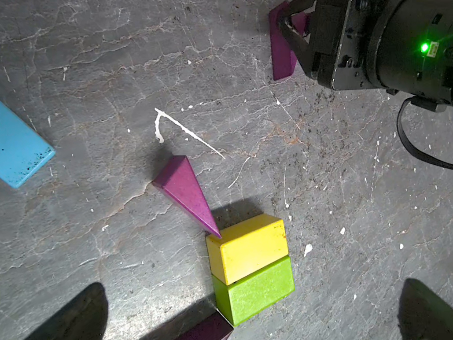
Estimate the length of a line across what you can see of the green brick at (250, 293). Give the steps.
True span: about 6.5 cm
Edges: (216, 302), (294, 282)
Apparent span = sqrt((294 - 216)^2 + (302 - 282)^2) = 81 px
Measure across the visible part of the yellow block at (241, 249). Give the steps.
True span: about 6.5 cm
Edges: (210, 264), (285, 230)
Apparent span = sqrt((285 - 210)^2 + (264 - 230)^2) = 82 px
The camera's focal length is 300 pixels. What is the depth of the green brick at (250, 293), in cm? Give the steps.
Distance = focal length * true span / apparent span = 300 * 6.5 / 81 = 24.1 cm
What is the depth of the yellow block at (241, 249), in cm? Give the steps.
Distance = focal length * true span / apparent span = 300 * 6.5 / 82 = 23.8 cm
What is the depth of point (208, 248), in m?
0.238
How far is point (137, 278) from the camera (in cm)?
21.3
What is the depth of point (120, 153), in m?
0.211
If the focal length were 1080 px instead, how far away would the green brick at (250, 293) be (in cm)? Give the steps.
Distance = focal length * true span / apparent span = 1080 * 6.5 / 81 = 86.7 cm
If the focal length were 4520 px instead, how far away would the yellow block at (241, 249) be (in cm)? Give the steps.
Distance = focal length * true span / apparent span = 4520 * 6.5 / 82 = 358.3 cm
